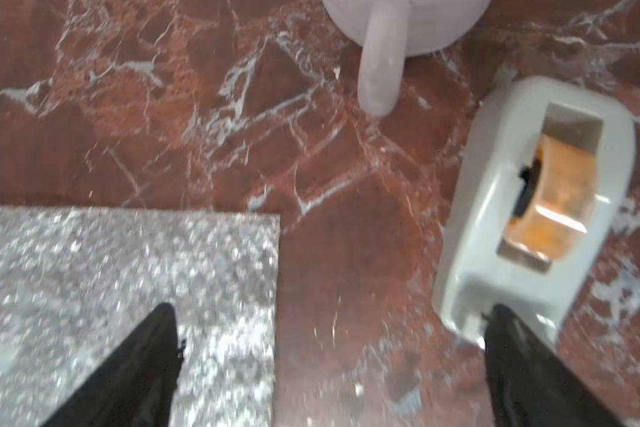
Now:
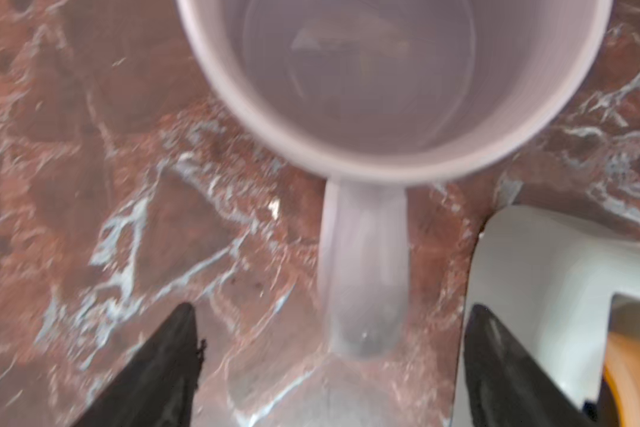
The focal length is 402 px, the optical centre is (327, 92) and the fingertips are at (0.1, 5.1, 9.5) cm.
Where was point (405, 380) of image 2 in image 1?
[416, 195]
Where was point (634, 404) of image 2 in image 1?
[551, 162]
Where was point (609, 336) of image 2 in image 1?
[543, 130]
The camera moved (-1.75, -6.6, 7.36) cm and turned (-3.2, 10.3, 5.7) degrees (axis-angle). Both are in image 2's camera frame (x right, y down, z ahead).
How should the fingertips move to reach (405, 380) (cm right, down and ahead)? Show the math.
In image 1: (416, 195)
Lens distortion: small
With the camera's turn undone = (416, 195) rotated by (3.2, -10.3, -5.7) degrees = (350, 164)
Disparity in y = 164 - 380 = -216 px
Pixels from centre = 164 - 92 = 72 px
Depth = (focal length · move down - pixels from centre · move ahead) / disparity = (402 · (-6.6) - 72 · 7.36) / (-216) = (-2653.2 - 529.92) / (-216) = -3183.12 / (-216) = 14.7 cm
Right of the camera ≈ 2.9 cm
Down from the camera ≈ 9.8 cm
From the fingertips = (right, down, depth) - fingertips = (2.9, 9.8, 14.7) - (0.1, 5.1, 9.5) = (2.8, 4.7, 5.2) cm
If I closed now, would that point be between the fingertips? no
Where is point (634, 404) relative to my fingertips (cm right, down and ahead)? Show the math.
In image 1: (551, 162)
Lens distortion: small
With the camera's turn undone = (551, 162) rotated by (3.2, -10.3, -5.7) degrees = (467, 117)
Disparity in y = 117 - 404 = -287 px
Pixels from centre = 117 - 92 = 25 px
Depth = (focal length · move down - pixels from centre · move ahead) / disparity = (402 · (-6.6) - 25 · 7.36) / (-287) = (-2653.2 - 184) / (-287) = -2837.2 / (-287) = 9.9 cm
Right of the camera ≈ 7.6 cm
Down from the camera ≈ 7.1 cm
From the fingertips = (right, down, depth) - fingertips = (7.6, 7.1, 9.9) - (0.1, 5.1, 9.5) = (7.5, 2.0, 0.4) cm
If I closed now, would that point be between the fingertips? no
